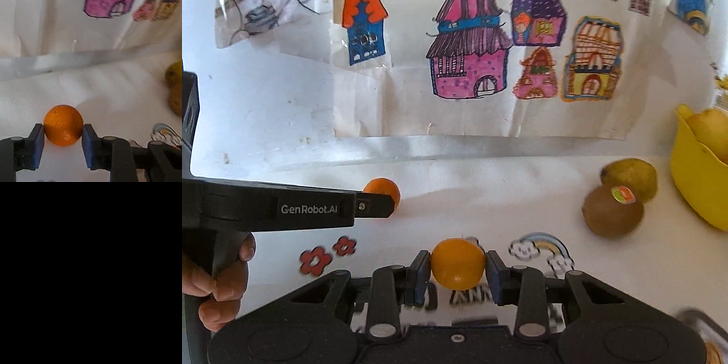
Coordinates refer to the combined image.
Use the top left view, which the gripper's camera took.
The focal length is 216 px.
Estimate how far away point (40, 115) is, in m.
0.192
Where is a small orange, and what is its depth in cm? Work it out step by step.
Position in the image: (63, 129)
Opposite edges: (61, 105), (66, 146)
Apparent size = √((66 − 61)² + (146 − 105)²) = 41 px
Actual size ≈ 3.0 cm
Distance from the camera = focal length × actual size / apparent size = 216 × 3.0 / 41 = 15.8 cm
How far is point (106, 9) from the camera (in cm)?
21.8
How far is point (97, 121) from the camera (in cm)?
21.4
